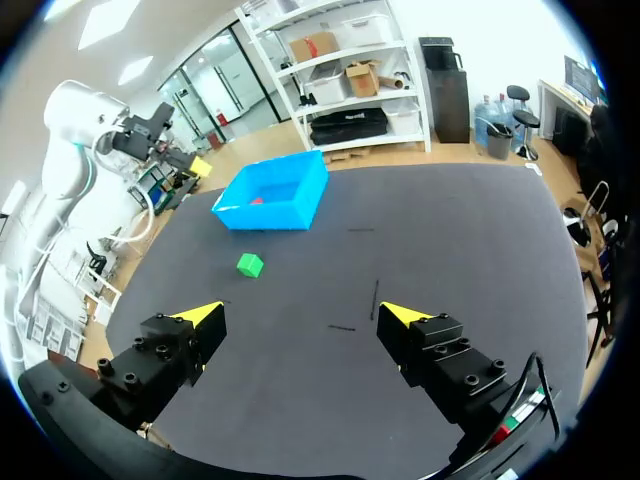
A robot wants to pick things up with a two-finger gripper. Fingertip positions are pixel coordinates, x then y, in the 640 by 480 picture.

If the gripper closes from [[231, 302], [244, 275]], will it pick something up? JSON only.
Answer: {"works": false, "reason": "finger_hits_object"}

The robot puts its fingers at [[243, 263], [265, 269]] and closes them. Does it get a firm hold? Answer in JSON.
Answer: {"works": true}

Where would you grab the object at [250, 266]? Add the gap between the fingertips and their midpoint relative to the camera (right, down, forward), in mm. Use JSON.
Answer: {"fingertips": [[242, 285], [262, 251]], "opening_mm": 74, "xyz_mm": [-102, 63, 371]}

